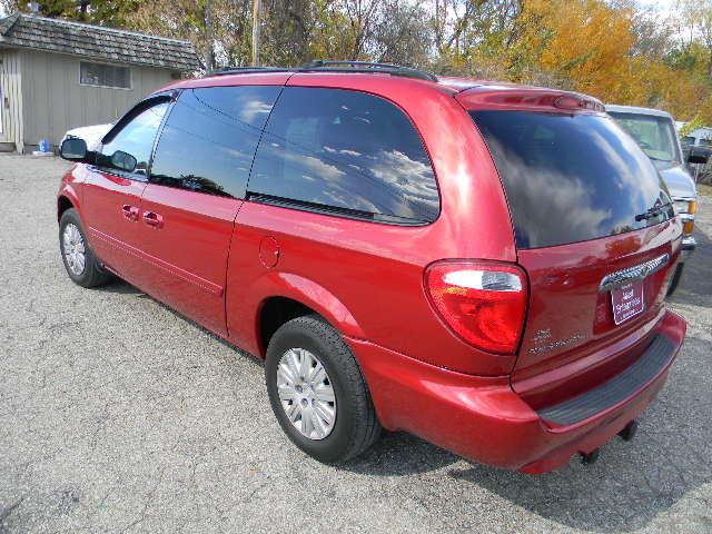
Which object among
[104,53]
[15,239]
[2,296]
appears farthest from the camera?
[104,53]

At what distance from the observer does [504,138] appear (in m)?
2.23

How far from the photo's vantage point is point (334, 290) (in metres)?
2.47

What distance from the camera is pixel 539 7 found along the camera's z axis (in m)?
25.9

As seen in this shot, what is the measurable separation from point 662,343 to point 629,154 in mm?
964

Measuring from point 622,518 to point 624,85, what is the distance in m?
26.4

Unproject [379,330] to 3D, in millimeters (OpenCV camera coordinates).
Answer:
(96, 257, 2311)

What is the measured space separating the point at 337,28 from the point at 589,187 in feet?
79.3

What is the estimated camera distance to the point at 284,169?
9.13ft

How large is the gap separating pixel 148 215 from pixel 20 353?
126 cm

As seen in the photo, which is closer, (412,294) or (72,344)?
(412,294)

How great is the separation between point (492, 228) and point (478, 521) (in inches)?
52.0

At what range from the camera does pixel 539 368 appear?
86.4 inches

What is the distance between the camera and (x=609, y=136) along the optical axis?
2.71 metres

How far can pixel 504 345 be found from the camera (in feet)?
6.75

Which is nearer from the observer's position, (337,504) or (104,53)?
(337,504)

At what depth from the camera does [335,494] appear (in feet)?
8.58

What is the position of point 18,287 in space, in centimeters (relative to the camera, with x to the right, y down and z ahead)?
(-297, 18, 504)

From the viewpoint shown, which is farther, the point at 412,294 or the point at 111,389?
the point at 111,389

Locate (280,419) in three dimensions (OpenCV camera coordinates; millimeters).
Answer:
(-389, 792, 2973)

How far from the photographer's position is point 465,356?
6.82ft

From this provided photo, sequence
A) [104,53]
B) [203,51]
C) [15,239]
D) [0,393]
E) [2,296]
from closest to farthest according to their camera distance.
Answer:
[0,393]
[2,296]
[15,239]
[104,53]
[203,51]

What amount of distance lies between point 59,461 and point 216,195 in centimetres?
152
